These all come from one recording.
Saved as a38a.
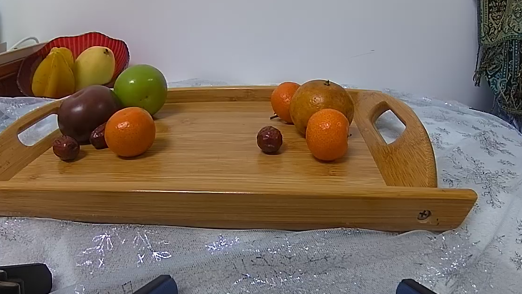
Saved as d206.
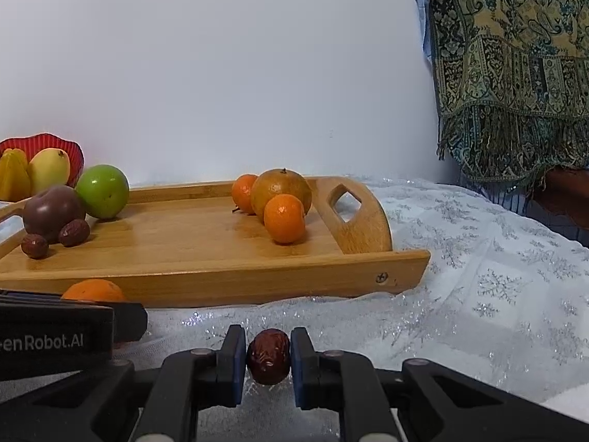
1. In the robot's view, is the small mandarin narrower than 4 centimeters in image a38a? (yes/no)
yes
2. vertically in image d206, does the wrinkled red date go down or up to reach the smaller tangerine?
up
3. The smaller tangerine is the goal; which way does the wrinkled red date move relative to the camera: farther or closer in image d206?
farther
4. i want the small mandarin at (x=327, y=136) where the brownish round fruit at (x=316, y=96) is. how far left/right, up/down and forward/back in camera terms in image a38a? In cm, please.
0.5 left; 3.8 up; 3.0 forward
